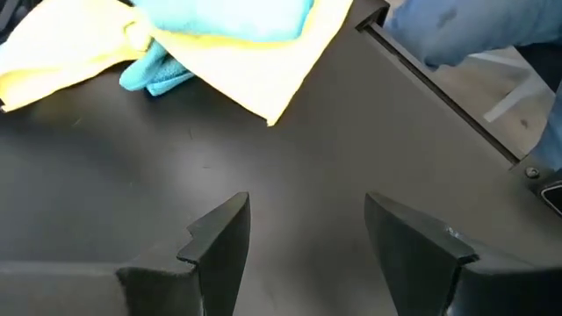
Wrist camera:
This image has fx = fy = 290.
Relative to the gripper, the soft blue towel located at (252, 20) is on the left.
In the plane normal to the approach direction, the tool must move to align with the yellow cloth located at (256, 71) by 0.033 m to the left and 0.044 m up.
By my estimate, the soft blue towel located at (252, 20) is 0.223 m from the camera.
